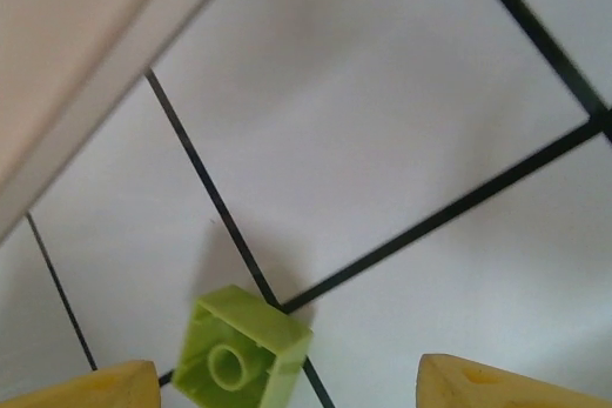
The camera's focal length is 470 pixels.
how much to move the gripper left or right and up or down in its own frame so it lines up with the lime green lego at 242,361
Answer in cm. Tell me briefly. Move the gripper 1.1 centimetres left and 2.4 centimetres down.
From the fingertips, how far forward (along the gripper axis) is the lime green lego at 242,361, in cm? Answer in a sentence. Measured along the approach axis, the fingertips are short of the lime green lego at 242,361 by 3.0 centimetres.
